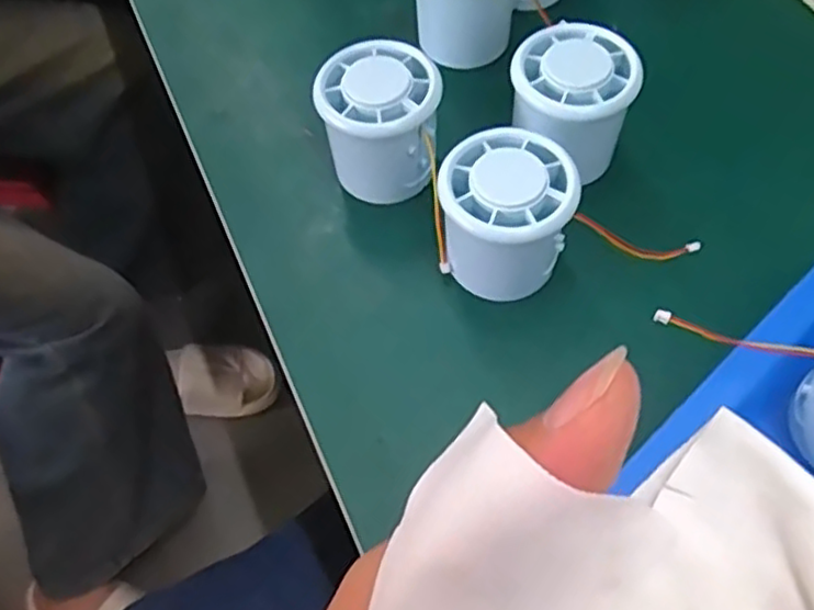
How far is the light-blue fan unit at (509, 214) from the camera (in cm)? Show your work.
Edge pixels: (509, 127), (509, 301)
Real span ≈ 7.7 cm
Span in pixels = 301 - 127 = 174 px
Focal length ≈ 740 px
Distance = focal length * real span / span in pixels = 740 * 7.7 / 174 = 32.7 cm
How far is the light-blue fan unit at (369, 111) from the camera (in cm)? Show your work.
Edge pixels: (377, 39), (377, 205)
Real span ≈ 8.1 cm
Span in pixels = 205 - 39 = 166 px
Distance = focal length * real span / span in pixels = 740 * 8.1 / 166 = 36.1 cm
